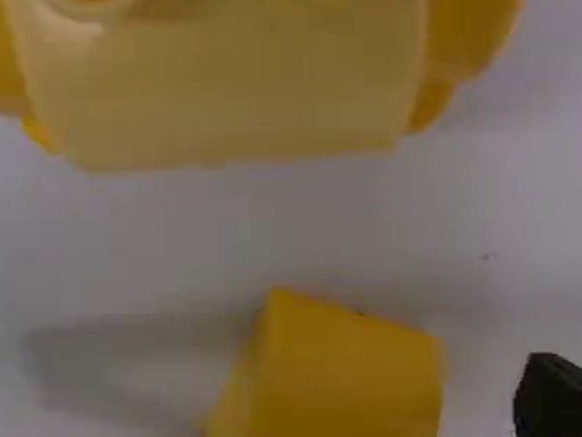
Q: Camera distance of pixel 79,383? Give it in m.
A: Around 0.109 meters.
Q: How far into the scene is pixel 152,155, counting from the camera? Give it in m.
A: About 0.056 meters.
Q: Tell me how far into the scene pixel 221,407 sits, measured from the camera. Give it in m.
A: Estimated at 0.108 meters.
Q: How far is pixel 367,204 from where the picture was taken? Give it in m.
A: The depth is 0.095 meters.
